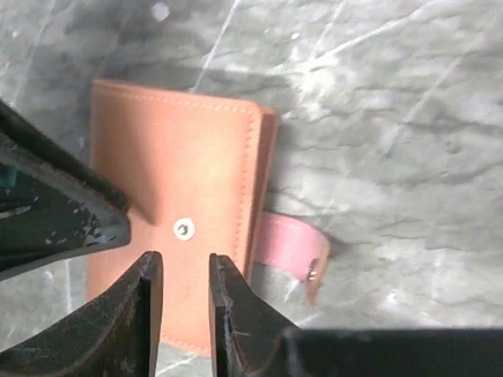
Q1. Give the straight-line distance between the tiny metal snap at (183, 228) and the tool tip. No need to be exact. Answer in a sentence.
A1. It's 50 millimeters.

Q2. Would the tool's pointing direction hit within 40 millimeters of the strap at (291, 243)? Return a boolean.
A2. false

Q3. i need the depth for the strap at (291, 243)
No need to be exact. Tell me briefly.
A3. Estimated at 200 millimeters.

